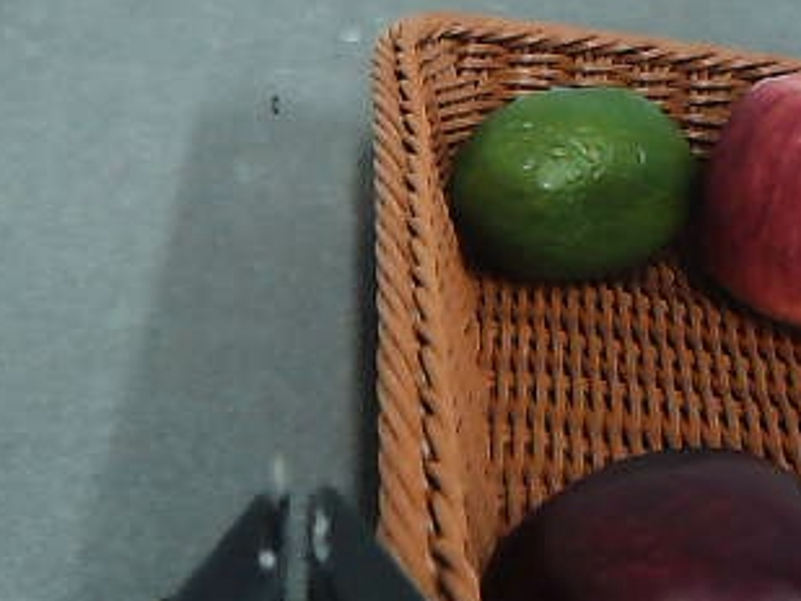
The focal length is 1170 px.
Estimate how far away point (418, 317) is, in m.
0.256
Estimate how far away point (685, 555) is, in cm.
19.5
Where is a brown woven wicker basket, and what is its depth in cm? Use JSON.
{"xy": [514, 387], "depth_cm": 32.1}
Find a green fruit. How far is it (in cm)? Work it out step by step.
Position in the image: (576, 174)
Opposite edges: (572, 89), (572, 278)
Size in pixels = 278 - 89 = 189 px
True size ≈ 5.6 cm
Distance = focal length · true size / size in pixels = 1170 · 5.6 / 189 = 34.7 cm
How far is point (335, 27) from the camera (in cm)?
55.6
